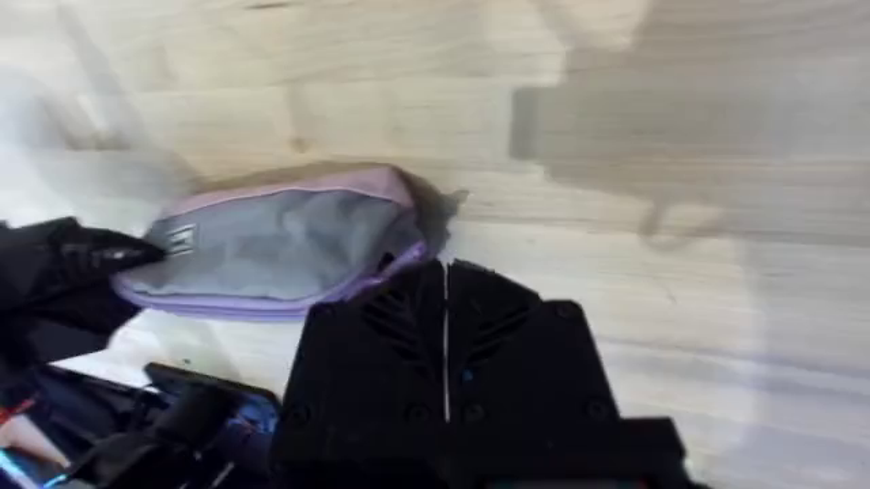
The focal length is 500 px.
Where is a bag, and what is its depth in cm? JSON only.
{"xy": [272, 253], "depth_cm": 27.5}
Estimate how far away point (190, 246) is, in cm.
32.4
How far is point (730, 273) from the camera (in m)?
0.269
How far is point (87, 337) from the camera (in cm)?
33.3
